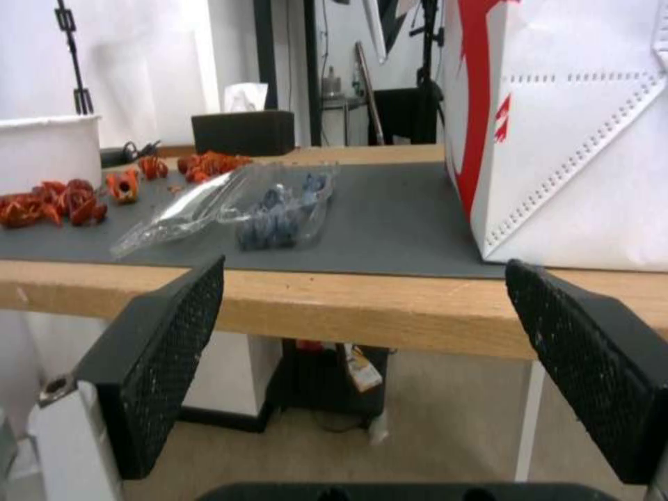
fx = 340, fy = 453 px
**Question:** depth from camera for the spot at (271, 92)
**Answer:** About 1.010 m.

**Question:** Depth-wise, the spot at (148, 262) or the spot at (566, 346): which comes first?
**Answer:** The spot at (566, 346).

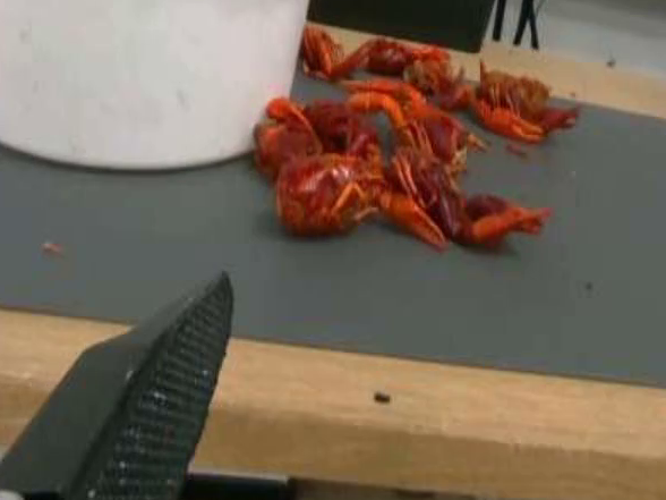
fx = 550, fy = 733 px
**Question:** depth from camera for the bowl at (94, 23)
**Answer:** About 0.264 m.

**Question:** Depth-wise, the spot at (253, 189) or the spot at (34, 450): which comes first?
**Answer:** The spot at (34, 450).

